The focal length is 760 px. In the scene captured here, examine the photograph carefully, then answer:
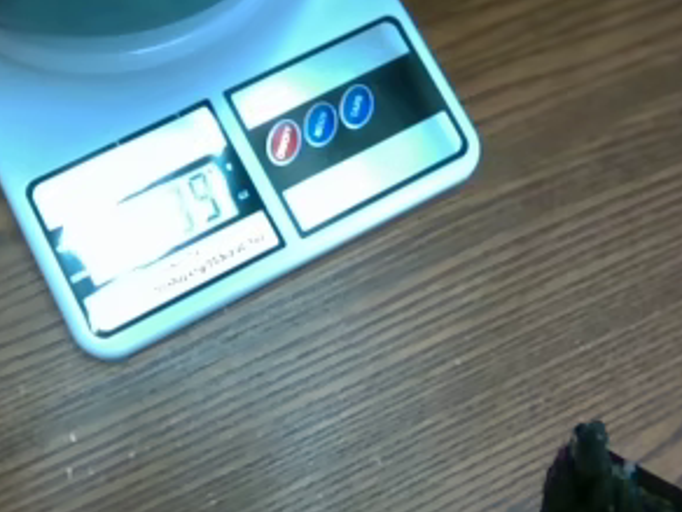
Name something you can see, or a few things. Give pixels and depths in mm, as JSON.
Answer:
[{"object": "lit scale", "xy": [356, 171], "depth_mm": 258}]

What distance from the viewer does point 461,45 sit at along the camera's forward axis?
0.975 feet

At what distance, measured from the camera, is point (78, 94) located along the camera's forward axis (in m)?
0.239

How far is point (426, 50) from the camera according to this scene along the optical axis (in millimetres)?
271

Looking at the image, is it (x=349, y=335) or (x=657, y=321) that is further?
(x=657, y=321)

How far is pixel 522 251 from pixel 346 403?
0.082 meters

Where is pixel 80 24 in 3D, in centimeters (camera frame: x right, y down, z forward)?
(-7.1, -6.4, 19.7)

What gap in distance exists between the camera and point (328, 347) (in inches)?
10.18

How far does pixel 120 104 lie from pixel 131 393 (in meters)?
0.095

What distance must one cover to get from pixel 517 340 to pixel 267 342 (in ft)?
0.277

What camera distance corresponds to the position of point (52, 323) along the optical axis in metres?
0.241

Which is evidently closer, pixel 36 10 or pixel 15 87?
pixel 36 10

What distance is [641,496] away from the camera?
3.47 inches

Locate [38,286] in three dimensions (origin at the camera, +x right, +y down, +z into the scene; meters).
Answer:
(-0.101, 0.011, 0.243)

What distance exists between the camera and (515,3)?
1.006 feet

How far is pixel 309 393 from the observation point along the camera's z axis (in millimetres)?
254

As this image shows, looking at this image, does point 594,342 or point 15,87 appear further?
point 594,342

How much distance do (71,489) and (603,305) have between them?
0.189m
